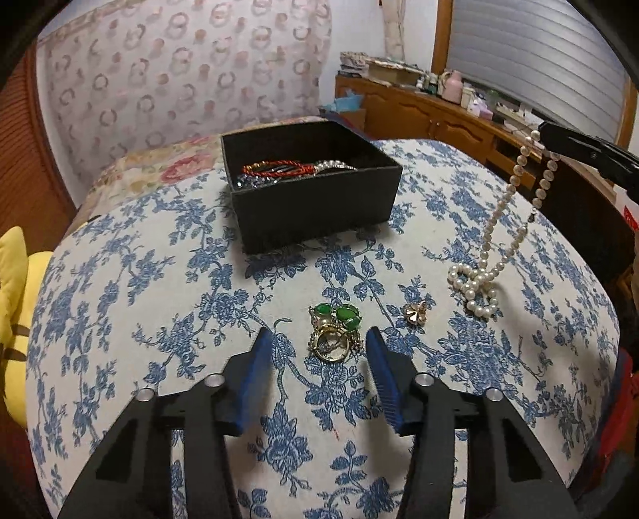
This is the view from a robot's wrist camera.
Depth reading at the spot at (325,422)?
A) 0.058 m
B) 0.110 m
B)

What is the distance between the camera and the spot at (505,226)?
A) 0.387 m
B) 0.227 m
C) 0.659 m
B)

Depth reading at the spot at (282,408)?
A) 0.189 m
B) 0.114 m
B)

